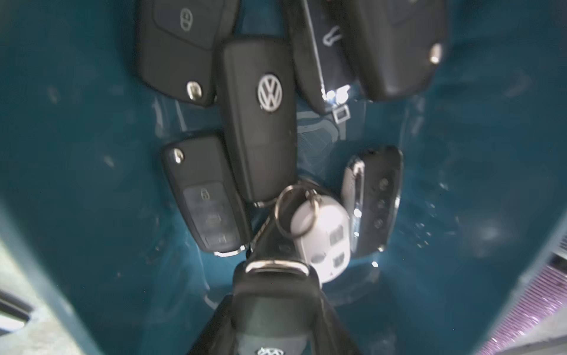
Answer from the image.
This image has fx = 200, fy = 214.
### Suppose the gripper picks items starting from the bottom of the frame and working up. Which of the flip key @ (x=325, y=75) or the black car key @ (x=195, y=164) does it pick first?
the black car key

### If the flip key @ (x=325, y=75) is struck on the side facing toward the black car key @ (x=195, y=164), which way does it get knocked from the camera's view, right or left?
right

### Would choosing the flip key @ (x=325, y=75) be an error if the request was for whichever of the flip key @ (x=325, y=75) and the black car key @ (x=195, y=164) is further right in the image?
no

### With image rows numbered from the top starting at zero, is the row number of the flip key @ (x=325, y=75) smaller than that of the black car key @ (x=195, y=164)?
yes

